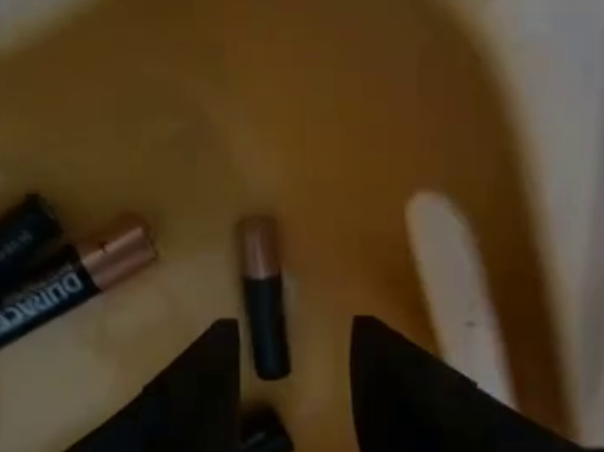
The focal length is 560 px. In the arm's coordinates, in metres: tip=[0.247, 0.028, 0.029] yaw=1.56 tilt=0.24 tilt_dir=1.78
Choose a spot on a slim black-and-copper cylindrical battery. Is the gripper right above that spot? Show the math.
Slim black-and-copper cylindrical battery: at (264, 297)
Where the gripper would land: (239, 278)
Gap right in the picture ≈ 0.006 m
Gap up in the picture ≈ -0.005 m
Picture right, in the arm's axes = (cos(yaw), sin(yaw)) = (cos(1.56), sin(1.56)) = (0.011, 1.000)
Picture up, in the arm's axes = (-sin(yaw), cos(yaw)) = (-1.000, 0.011)
Move = gap right × picture right + gap up × picture up = 0.006 × (0.011, 1.000) + (-0.005) × (-1.000, 0.011) = (0.005, 0.006) m
Target = tip + move = (0.247, 0.028) + (0.005, 0.006) = (0.252, 0.034) m
Length of the move = √(0.005² + 0.006²) = 0.008 m
Lined up (within 0.02 m)? 0.008 < 0.02, so yes
